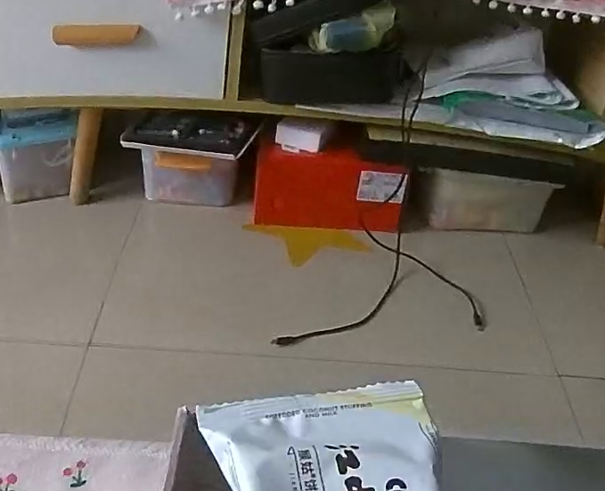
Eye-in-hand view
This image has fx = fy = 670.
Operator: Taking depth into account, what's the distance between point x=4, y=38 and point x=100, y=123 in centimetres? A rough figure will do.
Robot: 20
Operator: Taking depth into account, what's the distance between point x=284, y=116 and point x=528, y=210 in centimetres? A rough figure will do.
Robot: 41
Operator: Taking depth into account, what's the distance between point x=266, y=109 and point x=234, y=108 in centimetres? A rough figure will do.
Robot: 4
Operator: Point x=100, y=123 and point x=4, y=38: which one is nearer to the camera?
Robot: point x=4, y=38
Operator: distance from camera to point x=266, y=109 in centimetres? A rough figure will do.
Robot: 90
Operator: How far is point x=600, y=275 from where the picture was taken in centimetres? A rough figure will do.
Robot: 99
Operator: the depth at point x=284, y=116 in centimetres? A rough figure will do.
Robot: 95
